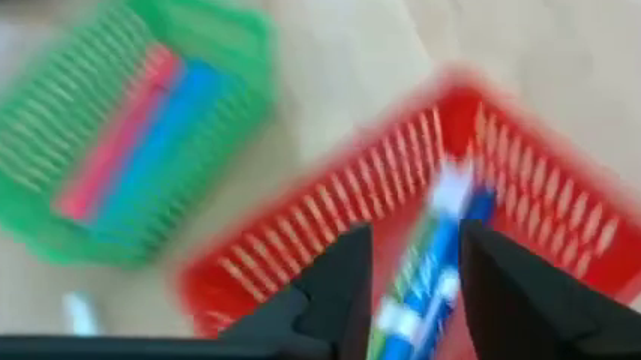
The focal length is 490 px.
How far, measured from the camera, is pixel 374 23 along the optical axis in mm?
311

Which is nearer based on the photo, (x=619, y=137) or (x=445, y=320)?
(x=445, y=320)

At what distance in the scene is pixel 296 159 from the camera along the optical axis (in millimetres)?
273

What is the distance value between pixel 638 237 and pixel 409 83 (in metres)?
0.155

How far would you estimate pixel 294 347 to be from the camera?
4.0cm

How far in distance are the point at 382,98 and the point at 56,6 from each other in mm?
280

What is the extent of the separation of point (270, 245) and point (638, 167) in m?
0.181

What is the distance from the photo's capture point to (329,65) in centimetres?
30.2

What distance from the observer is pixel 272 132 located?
11.27 inches

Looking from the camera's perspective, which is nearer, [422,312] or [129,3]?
[422,312]

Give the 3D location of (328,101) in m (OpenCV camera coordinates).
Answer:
(0.005, -0.047, 0.289)

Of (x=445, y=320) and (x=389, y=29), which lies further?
(x=389, y=29)

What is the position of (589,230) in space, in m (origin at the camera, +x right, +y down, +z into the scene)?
(0.107, 0.020, 0.184)

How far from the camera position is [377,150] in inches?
7.98

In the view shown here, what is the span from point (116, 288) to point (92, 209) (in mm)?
43

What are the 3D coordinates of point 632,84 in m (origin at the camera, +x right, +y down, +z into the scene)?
(0.171, -0.052, 0.248)

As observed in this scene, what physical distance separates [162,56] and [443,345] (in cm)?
23.8

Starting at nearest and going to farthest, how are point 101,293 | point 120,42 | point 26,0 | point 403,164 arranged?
point 403,164 < point 101,293 < point 120,42 < point 26,0

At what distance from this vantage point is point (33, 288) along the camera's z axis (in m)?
0.270

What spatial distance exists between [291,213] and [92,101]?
0.163m

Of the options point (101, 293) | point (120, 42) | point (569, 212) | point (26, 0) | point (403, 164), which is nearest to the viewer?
point (569, 212)

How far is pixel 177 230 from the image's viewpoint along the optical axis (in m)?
0.265

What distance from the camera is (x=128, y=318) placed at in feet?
0.820
